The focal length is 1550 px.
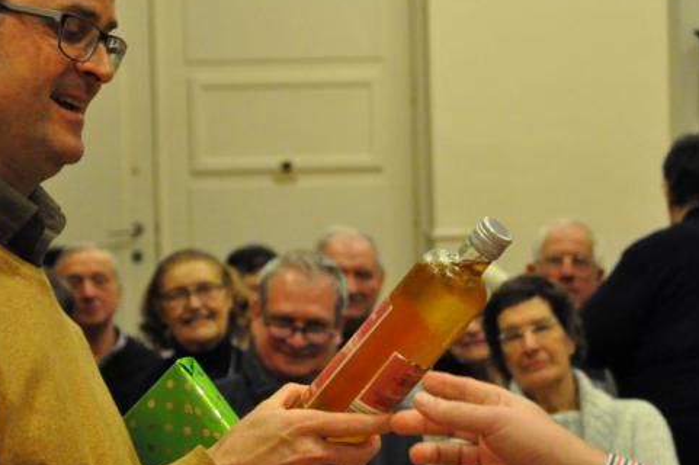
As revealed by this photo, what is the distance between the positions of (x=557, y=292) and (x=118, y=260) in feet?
11.2

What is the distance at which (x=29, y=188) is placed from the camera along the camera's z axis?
164cm

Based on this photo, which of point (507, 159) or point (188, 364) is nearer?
point (188, 364)

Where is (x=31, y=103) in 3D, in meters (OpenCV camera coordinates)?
(-0.32, -0.13, 1.58)

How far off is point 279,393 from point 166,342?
326 cm

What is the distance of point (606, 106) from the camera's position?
6.58 meters

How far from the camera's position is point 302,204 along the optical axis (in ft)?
22.7

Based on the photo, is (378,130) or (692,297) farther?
(378,130)

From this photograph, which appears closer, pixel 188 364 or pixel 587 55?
pixel 188 364

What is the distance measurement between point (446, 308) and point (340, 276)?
8.47 ft

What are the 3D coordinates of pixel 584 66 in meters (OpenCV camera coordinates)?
(1.00, -0.71, 6.57)

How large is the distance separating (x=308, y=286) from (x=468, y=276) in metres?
2.44

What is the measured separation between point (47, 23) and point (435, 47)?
512 centimetres

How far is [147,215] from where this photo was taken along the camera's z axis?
22.9 ft

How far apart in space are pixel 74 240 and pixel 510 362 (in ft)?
11.5

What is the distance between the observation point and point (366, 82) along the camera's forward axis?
6944mm

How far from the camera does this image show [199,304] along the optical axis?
4.71m

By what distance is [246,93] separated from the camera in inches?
274

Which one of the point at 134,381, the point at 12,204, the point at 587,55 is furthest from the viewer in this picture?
the point at 587,55

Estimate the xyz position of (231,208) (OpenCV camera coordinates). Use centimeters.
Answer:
(-52, -11, 695)

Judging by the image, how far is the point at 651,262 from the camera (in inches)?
161

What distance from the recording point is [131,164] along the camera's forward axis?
6980mm

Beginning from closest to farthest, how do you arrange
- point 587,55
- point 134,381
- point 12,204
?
1. point 12,204
2. point 134,381
3. point 587,55
